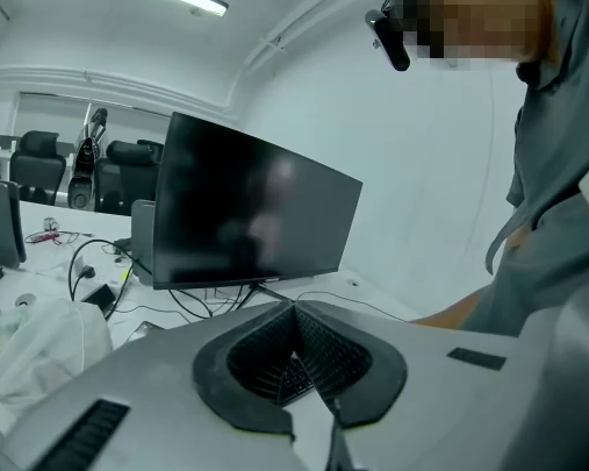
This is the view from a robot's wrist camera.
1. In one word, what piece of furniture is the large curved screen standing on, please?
Desk
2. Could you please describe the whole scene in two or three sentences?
A grey gripper with dark, ridged jaws reaches over a white desk that holds a large, dark curved screen, loose cables and some pale fabric. A person in grey clothing stands on the right, with their face pixelated. Black office chairs can be seen in the background of the white-walled room.
3. What is the Euclidean distance between the spot at (232,92) and the spot at (300,226)? Use inches.
122.1 in
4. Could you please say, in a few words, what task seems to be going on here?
Unclear; perhaps setting up or testing a gripper.
